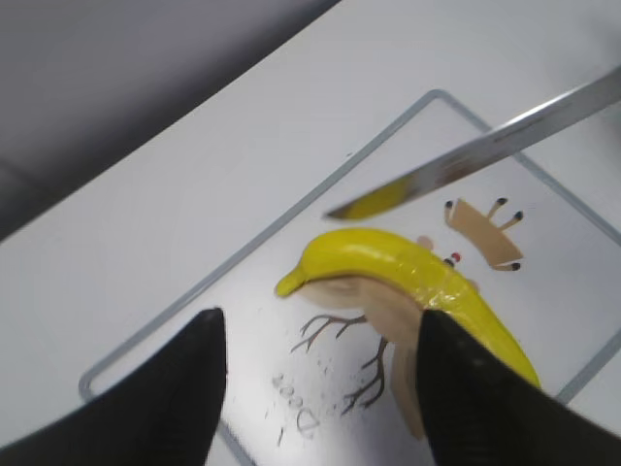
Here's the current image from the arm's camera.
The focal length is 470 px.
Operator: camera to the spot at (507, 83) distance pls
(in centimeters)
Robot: About 37.2 cm.
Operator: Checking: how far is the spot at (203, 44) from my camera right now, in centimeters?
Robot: About 38.9 cm.
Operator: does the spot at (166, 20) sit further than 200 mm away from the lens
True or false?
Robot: True.
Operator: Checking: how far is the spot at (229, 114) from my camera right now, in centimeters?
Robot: About 39.0 cm.
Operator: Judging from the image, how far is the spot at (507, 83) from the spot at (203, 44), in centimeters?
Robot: About 24.4 cm.
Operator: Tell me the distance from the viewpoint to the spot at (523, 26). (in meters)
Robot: About 0.385 m.
